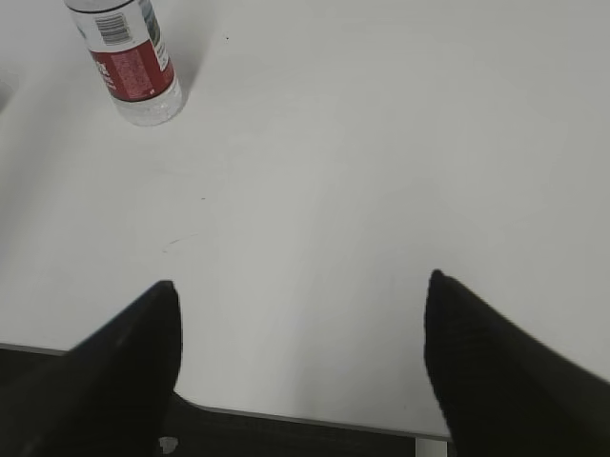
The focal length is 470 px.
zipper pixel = not found
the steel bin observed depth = can't see any steel bin
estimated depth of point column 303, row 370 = 13 inches
